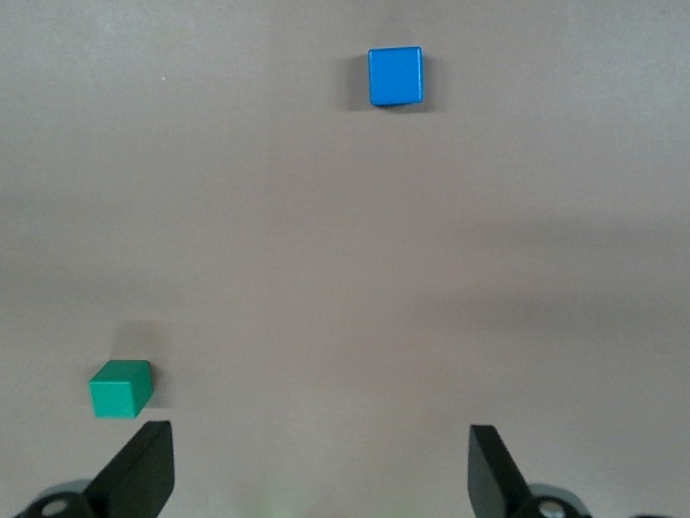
Query: how far away is the blue block seen at x=395, y=68 from the camera in this shot
I need it in cm. Leave out the unit.
Result: 46.6
Query: the blue block seen at x=395, y=68 how wide
I need it in cm. Leave out the unit.
Result: 4.8
